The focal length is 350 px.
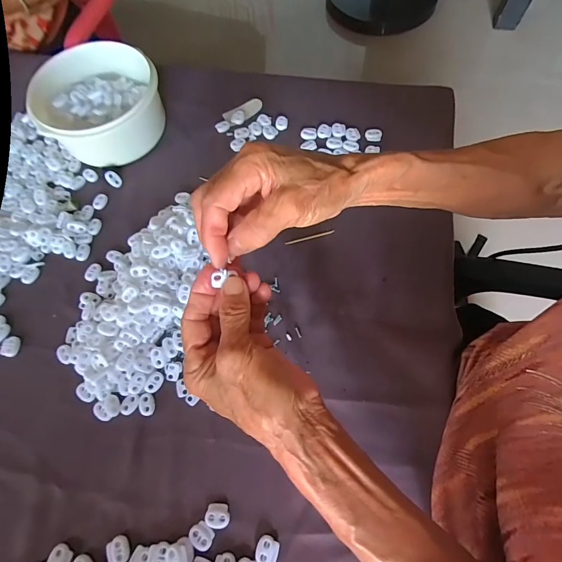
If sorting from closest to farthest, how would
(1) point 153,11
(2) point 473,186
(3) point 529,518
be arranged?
(3) point 529,518
(2) point 473,186
(1) point 153,11

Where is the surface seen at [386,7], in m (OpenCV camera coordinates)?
(0.381, -0.985, 1.271)

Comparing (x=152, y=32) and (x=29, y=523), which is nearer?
(x=29, y=523)

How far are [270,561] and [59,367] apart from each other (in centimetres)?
28.7

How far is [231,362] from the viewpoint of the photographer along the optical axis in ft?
0.70

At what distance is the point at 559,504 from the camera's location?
0.20 m

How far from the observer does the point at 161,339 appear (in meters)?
0.39

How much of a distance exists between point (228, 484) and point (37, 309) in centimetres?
29.5

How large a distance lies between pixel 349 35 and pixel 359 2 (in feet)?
0.33

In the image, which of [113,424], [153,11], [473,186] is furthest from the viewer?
[153,11]

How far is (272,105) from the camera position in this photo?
51.0cm

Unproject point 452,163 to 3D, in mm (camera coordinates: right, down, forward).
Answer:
(131, -90, 270)

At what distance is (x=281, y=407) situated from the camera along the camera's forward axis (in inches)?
8.25

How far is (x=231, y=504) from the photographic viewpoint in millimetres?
333

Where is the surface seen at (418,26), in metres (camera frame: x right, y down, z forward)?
(0.497, -0.919, 1.276)

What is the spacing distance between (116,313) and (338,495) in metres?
0.29

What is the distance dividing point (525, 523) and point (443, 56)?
152.6 cm

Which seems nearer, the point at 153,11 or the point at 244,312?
the point at 244,312

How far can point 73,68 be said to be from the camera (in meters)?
0.47

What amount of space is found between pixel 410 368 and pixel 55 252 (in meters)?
0.44

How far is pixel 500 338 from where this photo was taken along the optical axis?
0.36 m

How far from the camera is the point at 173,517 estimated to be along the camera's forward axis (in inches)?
12.86

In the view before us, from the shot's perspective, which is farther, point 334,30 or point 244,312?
point 334,30
